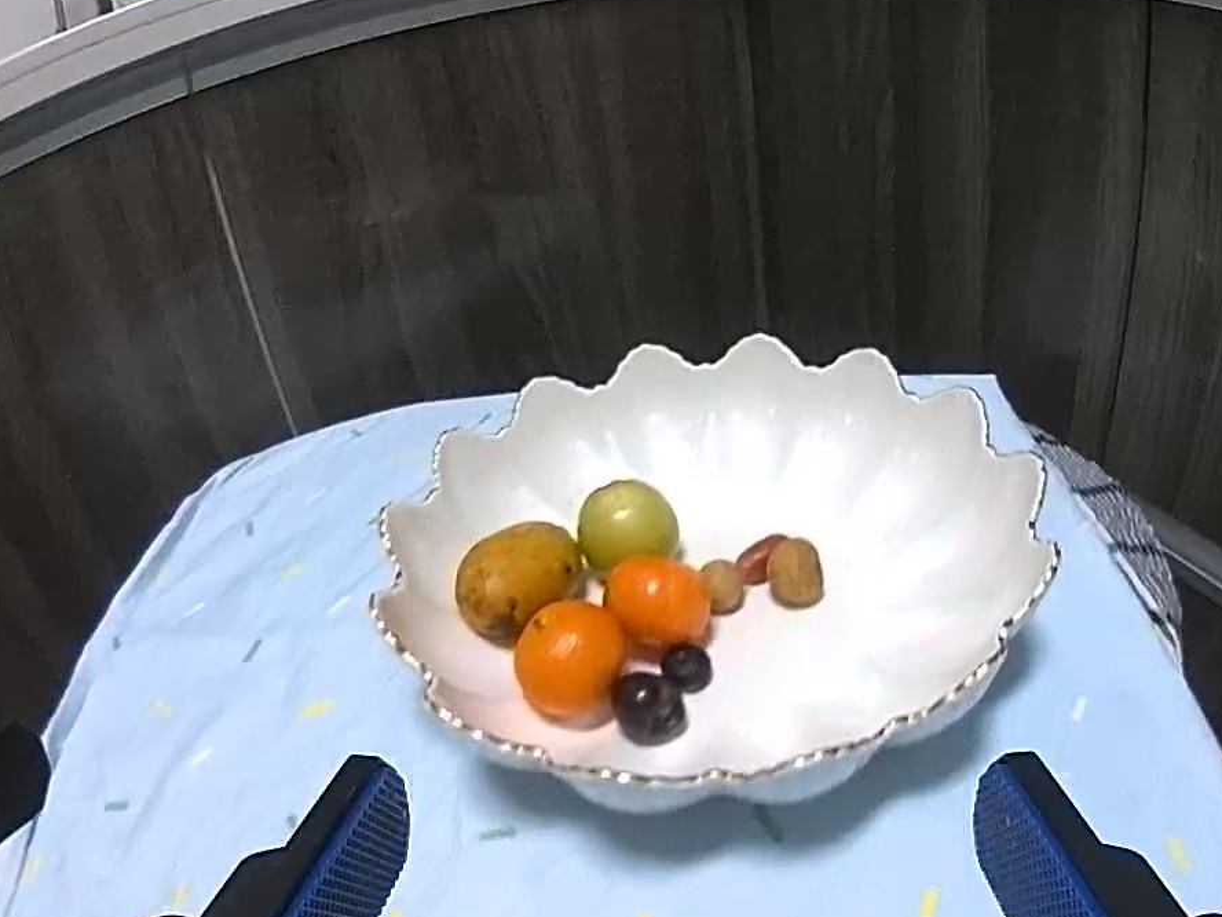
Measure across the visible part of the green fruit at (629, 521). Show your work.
Real size ≈ 4.5 cm
Opposite edges: (577, 534), (673, 511)
Apparent size = sqrt((673 - 577)^2 + (534 - 511)^2) = 99 px
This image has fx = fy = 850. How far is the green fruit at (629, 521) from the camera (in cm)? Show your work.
Depth = focal length * real size / apparent size = 850 * 4.5 / 99 = 38.6 cm
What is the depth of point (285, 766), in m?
0.333
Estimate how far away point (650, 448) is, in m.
0.455
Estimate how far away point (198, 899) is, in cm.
27.6
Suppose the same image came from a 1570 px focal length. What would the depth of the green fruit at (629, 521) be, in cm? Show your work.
Depth = focal length * real size / apparent size = 1570 * 4.5 / 99 = 71.4 cm
